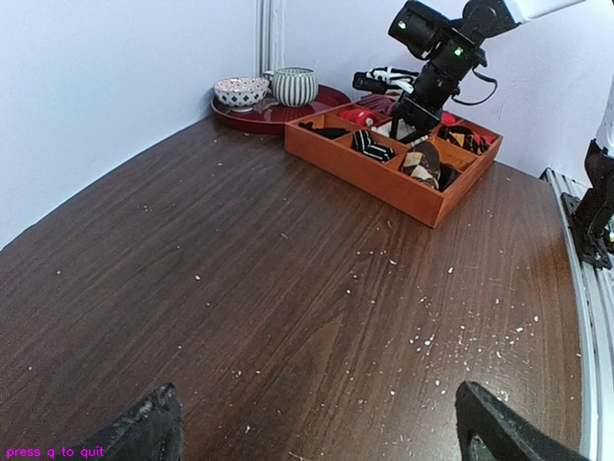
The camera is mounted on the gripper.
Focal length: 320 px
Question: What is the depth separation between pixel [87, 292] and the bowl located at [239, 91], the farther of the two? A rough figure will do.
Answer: Roughly 29 cm.

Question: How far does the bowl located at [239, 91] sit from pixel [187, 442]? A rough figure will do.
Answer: Roughly 58 cm.

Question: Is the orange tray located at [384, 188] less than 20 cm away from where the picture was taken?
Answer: No.

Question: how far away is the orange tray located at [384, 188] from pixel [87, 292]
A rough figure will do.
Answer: Roughly 38 cm.

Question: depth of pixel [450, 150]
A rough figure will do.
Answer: Roughly 48 cm.

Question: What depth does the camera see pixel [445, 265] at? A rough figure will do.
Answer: Roughly 35 cm.

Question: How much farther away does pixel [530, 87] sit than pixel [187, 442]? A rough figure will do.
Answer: Roughly 33 cm.

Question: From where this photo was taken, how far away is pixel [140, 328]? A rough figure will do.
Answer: Roughly 26 cm.

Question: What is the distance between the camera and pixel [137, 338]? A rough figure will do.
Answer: Roughly 25 cm.

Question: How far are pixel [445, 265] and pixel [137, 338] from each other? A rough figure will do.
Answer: Roughly 33 cm.

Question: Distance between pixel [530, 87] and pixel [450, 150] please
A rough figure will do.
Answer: Roughly 29 cm.

